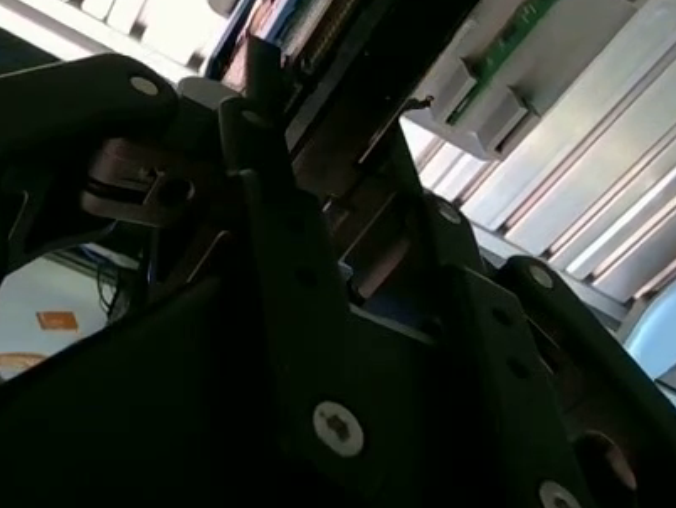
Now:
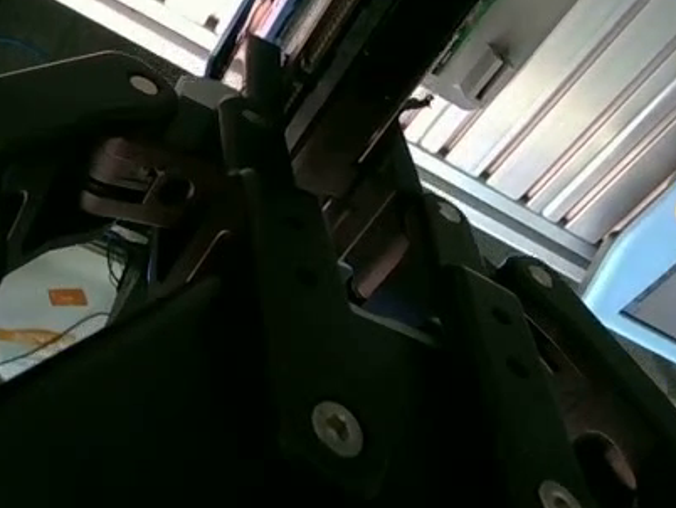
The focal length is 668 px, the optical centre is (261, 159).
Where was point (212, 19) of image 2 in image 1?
[195, 57]
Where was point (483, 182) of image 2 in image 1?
[500, 236]
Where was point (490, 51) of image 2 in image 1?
[511, 95]
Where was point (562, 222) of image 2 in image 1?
[588, 279]
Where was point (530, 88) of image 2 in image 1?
[555, 137]
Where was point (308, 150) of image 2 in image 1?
moved
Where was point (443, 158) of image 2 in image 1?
hidden
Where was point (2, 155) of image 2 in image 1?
on the gripper
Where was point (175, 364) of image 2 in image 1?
on the gripper
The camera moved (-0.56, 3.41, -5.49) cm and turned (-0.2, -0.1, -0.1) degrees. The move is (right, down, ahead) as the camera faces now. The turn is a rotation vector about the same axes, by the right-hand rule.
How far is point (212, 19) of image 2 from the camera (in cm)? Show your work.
Match in image 1: (195, 57)
Lens distortion: small
With the camera's turn undone = (195, 57) rotated by (0.2, 0.1, 0.1) degrees = (196, 55)
Parallax in y = 55 − 19 = 36 px
Pixels from centre = 55 − 159 = -104 px
Depth = (focal length × move down − pixels from centre × move ahead) ÷ parallax = (668 × 3.41 − (-104) × (-5.49)) ÷ 36 = (2277.88 − 570.96) ÷ 36 = 1706.92 ÷ 36 = 47.4 cm
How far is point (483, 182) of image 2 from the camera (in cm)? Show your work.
Match in image 1: (500, 236)
Lens distortion: small
With the camera's turn undone = (500, 236) rotated by (0.2, 0.1, 0.1) degrees = (501, 234)
Parallax in y = 234 − 182 = 52 px
Pixels from centre = 234 − 159 = 75 px
Depth = (focal length × move down − pixels from centre × move ahead) ÷ parallax = (668 × 3.41 − 75 × (-5.49)) ÷ 52 = (2277.88 − (-411.75)) ÷ 52 = 2689.63 ÷ 52 = 51.7 cm
